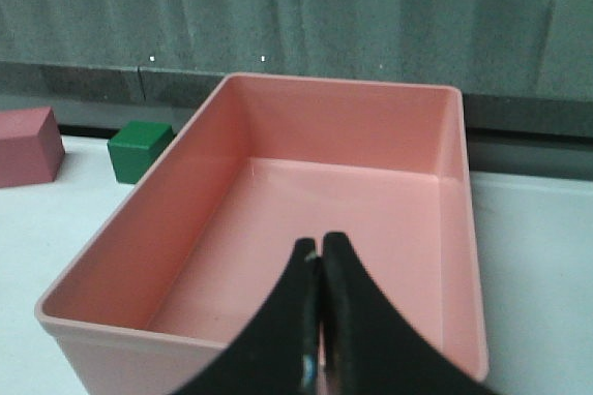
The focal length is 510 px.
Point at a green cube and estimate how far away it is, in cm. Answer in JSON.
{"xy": [136, 147], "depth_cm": 52.3}
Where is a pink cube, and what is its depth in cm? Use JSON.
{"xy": [27, 151], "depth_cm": 52.9}
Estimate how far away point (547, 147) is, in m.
0.537
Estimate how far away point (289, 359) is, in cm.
6.8
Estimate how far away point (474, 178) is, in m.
0.551
